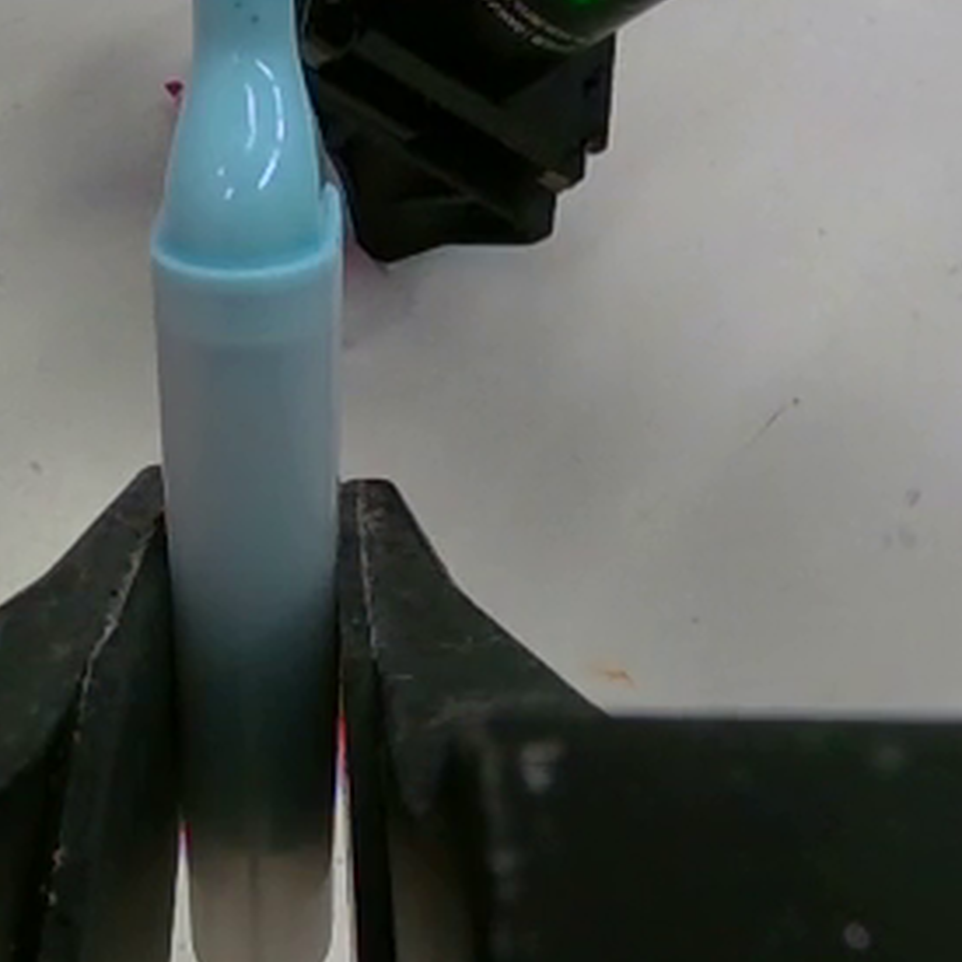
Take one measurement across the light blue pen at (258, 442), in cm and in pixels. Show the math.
Real size ≈ 1.4 cm
Opposite edges: (162, 442), (337, 442)
Size in the image = 337 − 162 = 175 px
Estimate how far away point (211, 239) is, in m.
0.10
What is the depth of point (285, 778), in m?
0.12
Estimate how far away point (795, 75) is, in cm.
52.1
